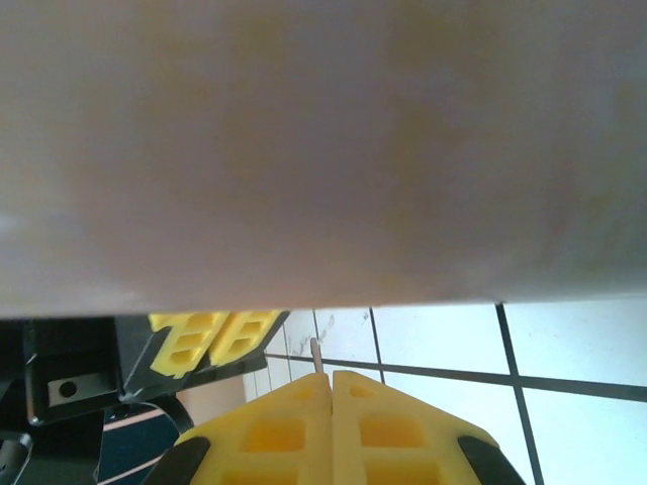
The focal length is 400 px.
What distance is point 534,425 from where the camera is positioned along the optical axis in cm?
13.3

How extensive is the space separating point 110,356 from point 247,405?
0.119 metres

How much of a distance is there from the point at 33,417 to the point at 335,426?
0.142 m

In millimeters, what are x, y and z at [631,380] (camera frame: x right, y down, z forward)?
(81, 35, 104)

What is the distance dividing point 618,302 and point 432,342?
0.087 meters

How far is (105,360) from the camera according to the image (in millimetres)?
165

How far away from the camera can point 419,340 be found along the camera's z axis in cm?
19.2

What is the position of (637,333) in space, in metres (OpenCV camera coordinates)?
(0.081, 0.022, 0.101)

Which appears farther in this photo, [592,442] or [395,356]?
[395,356]

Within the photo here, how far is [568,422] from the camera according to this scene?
0.121 metres

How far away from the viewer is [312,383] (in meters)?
0.083

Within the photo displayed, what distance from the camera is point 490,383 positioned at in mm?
150

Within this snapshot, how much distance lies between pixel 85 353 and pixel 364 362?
0.501 ft

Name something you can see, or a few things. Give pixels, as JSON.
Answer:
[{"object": "key", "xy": [315, 354]}]

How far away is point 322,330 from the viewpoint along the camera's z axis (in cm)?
31.2

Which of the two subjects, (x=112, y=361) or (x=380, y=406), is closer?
(x=380, y=406)

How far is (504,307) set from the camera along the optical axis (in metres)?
0.142

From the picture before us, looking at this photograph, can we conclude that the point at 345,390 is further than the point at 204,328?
No
